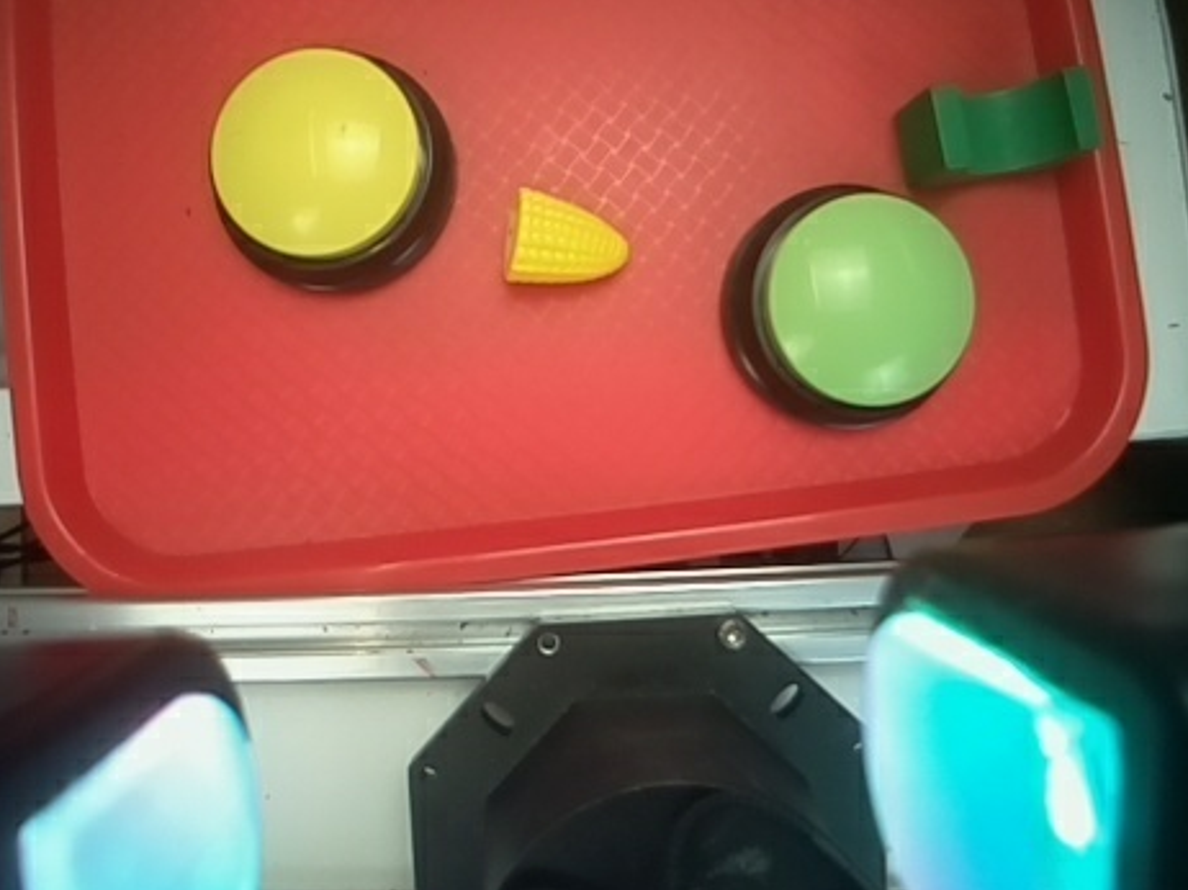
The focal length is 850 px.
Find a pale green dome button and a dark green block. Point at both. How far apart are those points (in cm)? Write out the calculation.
Pale green dome button: at (857, 297), depth ≈ 27.3 cm
Dark green block: at (996, 129), depth ≈ 28.9 cm
Difference in the image plane ≈ 8.2 cm
Depth difference = 28.9 − 27.3 = 1.6 cm
Straight-line distance = √(difference in the image plane² + depth difference²) = √(8.2² + 1.6²) = 8.4 cm
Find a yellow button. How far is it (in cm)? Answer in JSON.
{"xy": [322, 165], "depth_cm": 27.1}
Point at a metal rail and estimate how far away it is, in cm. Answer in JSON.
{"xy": [564, 613], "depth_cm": 28.2}
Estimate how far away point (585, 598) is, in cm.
28.3
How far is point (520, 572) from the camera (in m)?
0.288
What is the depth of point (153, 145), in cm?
30.3
